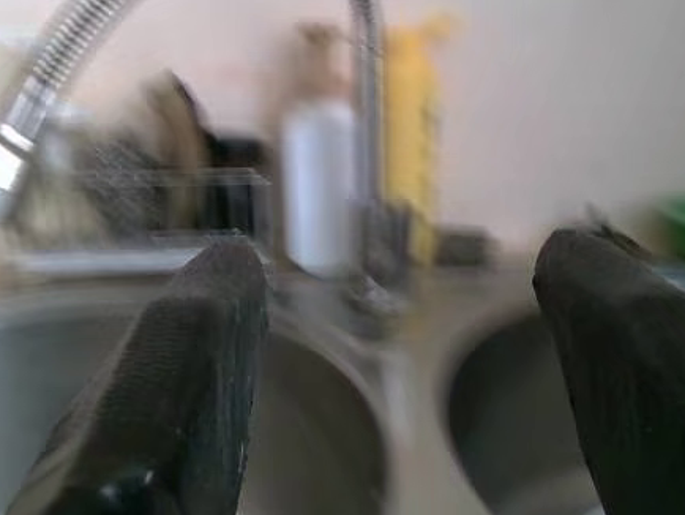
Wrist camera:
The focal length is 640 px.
Prompt: Tell me the distance from the viewpoint to the spot at (306, 204). I need it in inches. Roughly is fine.
Response: 19 in

Prompt: Depth estimate for the spot at (396, 182), please. I need it in inches. Roughly is fine.
Response: 19 in

Prompt: what depth is the spot at (215, 326) at
I need it in inches. Roughly is fine.
Response: 3 in

Prompt: So which is further, the spot at (572, 207) or the spot at (92, 169)?
Response: the spot at (572, 207)

Prompt: Say whether the spot at (321, 349) is located less than 30 in from the camera that shot this. (yes/no)
Response: yes

Prompt: Please report the distance between the lens and the spot at (114, 147). I need it in inches. Roughly is fine.
Response: 19 in

Prompt: Give the 3D distance separating the spot at (215, 326) and the spot at (114, 147). I need it in inches. Roughly is fine.
Response: 18 in

